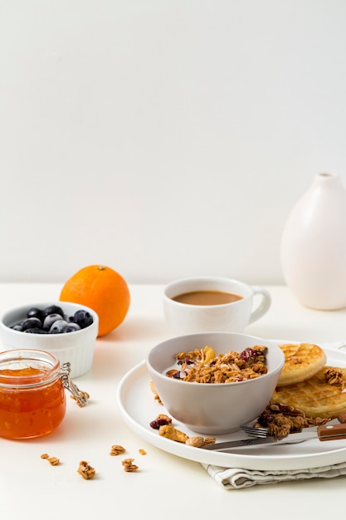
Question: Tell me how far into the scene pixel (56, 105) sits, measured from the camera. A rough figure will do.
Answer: approx. 1.6 meters

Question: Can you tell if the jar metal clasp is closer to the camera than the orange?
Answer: yes

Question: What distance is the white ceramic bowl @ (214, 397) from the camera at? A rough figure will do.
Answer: approx. 1.1 meters

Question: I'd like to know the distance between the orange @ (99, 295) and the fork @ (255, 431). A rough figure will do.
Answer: approx. 0.4 meters

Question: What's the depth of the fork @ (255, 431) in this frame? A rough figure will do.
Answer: approx. 1.1 meters

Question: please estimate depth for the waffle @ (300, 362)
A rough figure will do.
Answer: approx. 1.2 meters

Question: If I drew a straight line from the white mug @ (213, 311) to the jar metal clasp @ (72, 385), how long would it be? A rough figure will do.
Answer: approx. 0.2 meters

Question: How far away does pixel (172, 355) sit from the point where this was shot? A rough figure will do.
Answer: approx. 1.2 meters

